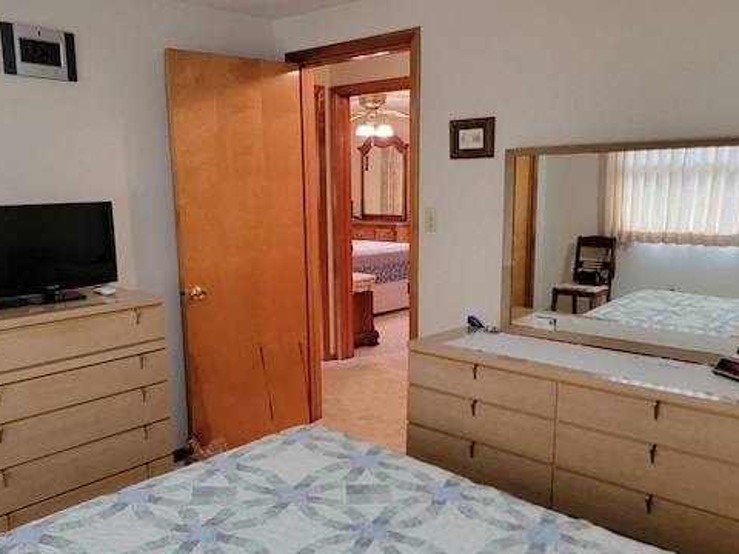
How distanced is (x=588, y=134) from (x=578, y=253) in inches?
18.6

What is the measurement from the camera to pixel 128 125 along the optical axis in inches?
121

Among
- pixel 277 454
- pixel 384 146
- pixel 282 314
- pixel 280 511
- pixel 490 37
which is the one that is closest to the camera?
pixel 280 511

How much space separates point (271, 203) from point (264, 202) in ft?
0.19

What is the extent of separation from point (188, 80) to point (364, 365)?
8.88 feet

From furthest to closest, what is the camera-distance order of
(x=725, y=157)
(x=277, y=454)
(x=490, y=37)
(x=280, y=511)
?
(x=490, y=37), (x=725, y=157), (x=277, y=454), (x=280, y=511)

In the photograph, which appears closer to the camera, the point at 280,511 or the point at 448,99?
the point at 280,511

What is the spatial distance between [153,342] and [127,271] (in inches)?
21.9

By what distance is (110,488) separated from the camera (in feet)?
8.61

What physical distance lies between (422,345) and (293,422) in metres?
1.46

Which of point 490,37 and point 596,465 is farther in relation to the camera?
point 490,37

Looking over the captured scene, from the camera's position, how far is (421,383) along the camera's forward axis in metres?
2.69

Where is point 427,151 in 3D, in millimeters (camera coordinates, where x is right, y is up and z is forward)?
(271, 596, 3146)

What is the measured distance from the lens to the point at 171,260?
10.8 feet

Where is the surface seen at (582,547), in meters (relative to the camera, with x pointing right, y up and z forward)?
(0.47, -0.60, 1.47)

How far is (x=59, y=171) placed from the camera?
2841 mm

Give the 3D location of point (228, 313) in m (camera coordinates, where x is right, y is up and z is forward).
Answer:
(-0.75, -0.19, 3.44)

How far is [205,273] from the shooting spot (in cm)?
331

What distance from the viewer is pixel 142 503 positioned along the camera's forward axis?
164 cm

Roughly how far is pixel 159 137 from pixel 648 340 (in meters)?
2.41

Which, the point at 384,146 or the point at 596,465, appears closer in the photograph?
the point at 596,465

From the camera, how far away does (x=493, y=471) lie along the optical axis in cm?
251

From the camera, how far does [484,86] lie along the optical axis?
2934 mm
